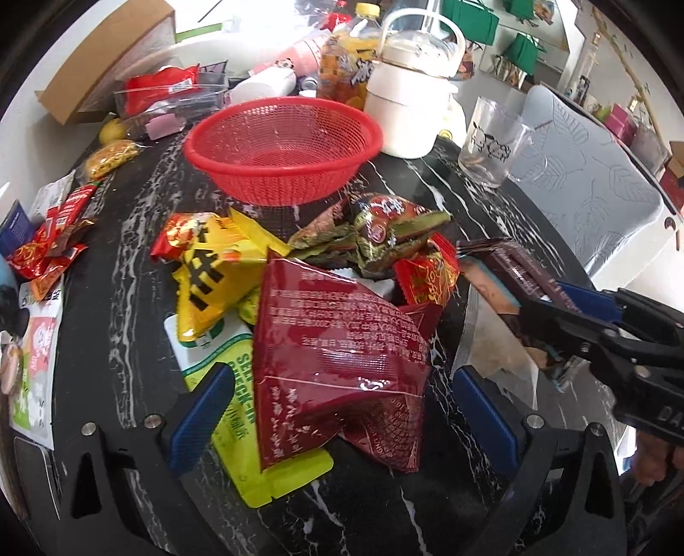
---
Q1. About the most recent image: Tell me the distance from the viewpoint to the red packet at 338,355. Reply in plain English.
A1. Roughly 0.104 metres from the viewpoint.

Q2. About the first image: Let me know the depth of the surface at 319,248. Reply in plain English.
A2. I'd say 0.157 metres.

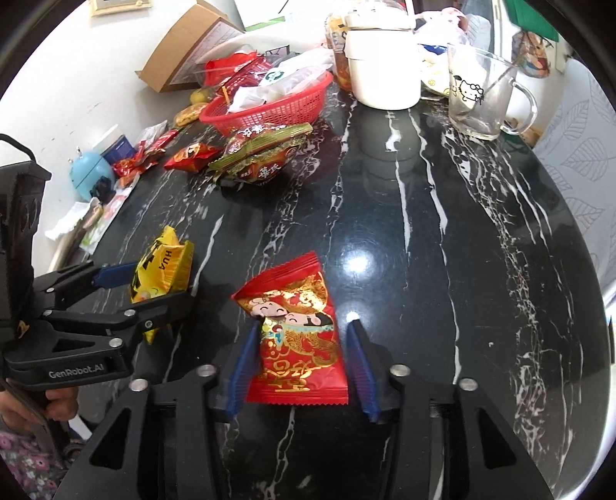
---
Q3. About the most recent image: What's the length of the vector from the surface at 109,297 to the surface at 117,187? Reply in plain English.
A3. Somewhere around 0.267 metres.

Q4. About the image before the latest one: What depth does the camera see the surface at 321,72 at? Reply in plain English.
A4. Approximately 0.265 metres.

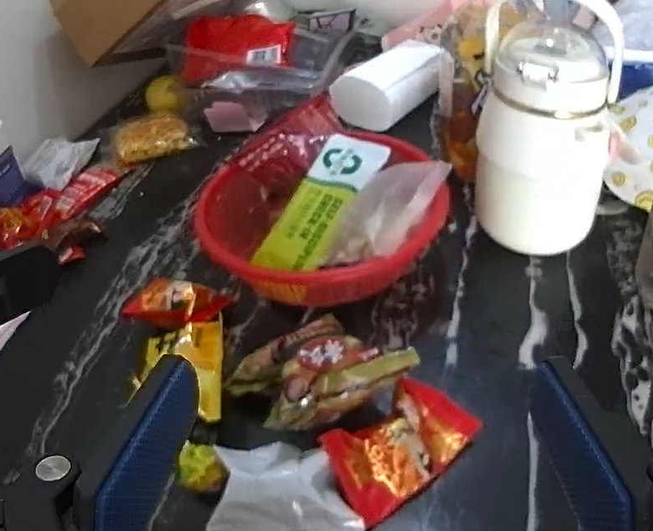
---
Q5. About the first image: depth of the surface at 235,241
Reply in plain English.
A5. It's 0.132 metres away.

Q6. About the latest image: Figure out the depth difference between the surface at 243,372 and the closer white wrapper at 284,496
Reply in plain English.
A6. The gap is 0.063 metres.

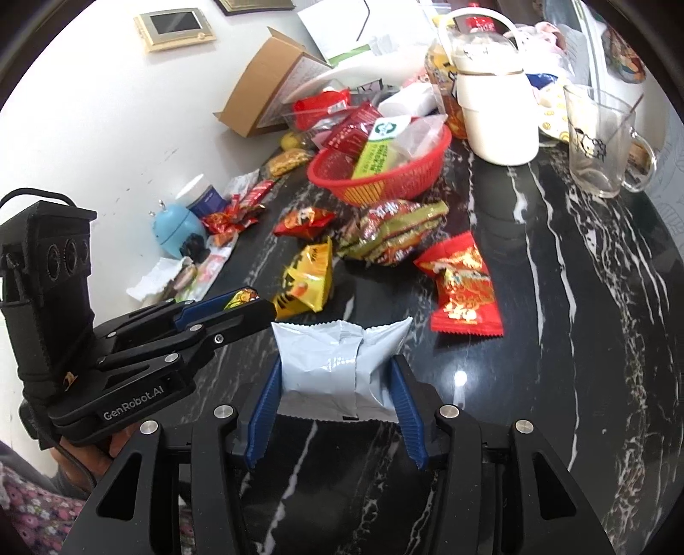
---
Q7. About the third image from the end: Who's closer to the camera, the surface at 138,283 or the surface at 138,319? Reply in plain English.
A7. the surface at 138,319

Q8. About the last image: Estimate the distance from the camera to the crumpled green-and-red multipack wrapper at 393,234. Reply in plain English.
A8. Close to 0.188 metres.

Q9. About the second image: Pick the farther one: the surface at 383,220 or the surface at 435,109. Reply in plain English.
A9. I think the surface at 435,109.

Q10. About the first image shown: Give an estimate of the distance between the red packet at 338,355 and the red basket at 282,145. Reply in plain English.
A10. 0.260 metres or so.

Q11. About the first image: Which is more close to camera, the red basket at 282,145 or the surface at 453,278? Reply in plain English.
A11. The surface at 453,278 sits closer.

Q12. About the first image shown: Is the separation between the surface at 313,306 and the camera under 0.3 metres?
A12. yes

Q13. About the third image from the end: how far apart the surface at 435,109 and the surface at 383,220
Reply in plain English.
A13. 0.241 metres

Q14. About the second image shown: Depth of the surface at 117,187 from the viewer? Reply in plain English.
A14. It's about 0.328 metres away.

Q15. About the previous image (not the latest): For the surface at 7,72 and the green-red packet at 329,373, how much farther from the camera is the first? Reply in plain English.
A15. Something like 0.248 metres.

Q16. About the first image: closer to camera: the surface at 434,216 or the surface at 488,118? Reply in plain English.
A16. The nearer one is the surface at 434,216.

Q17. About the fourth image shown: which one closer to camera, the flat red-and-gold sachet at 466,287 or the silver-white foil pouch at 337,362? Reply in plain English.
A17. The nearer one is the silver-white foil pouch.

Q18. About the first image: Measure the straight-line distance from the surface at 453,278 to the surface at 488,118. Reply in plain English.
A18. Close to 0.218 metres.

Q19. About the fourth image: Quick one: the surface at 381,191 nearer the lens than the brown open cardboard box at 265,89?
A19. yes

